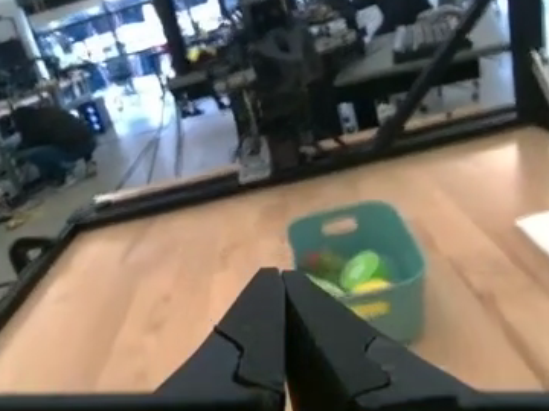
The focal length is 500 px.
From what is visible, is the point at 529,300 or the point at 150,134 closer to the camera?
the point at 529,300

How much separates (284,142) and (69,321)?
0.397 m

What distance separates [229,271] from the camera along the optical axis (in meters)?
0.547

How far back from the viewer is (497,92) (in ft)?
2.811

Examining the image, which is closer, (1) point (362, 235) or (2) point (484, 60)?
(1) point (362, 235)

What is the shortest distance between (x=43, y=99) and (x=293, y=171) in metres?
4.191

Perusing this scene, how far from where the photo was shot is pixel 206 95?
46.40 inches

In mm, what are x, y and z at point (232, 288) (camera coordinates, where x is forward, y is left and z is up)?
(514, 44, -87)

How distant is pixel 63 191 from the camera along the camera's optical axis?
3.866 metres

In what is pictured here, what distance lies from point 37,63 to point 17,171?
3.899 ft

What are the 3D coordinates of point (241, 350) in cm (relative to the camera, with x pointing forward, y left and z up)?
(6.8, 0.5, -2.0)

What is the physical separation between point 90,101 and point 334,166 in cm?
435.3

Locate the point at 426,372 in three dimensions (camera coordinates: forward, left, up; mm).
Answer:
(64, -19, -21)

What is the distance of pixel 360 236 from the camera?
0.468 metres

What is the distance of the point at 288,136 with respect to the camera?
74.6cm

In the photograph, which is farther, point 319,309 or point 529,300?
point 529,300

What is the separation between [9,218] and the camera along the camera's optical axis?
3.616 m

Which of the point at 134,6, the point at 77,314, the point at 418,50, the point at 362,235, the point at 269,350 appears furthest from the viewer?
the point at 134,6

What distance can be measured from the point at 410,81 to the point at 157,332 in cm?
78.9

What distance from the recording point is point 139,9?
446.0 cm

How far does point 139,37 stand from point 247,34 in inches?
171.14

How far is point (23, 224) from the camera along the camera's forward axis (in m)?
3.477

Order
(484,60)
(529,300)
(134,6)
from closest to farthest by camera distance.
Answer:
(529,300), (484,60), (134,6)
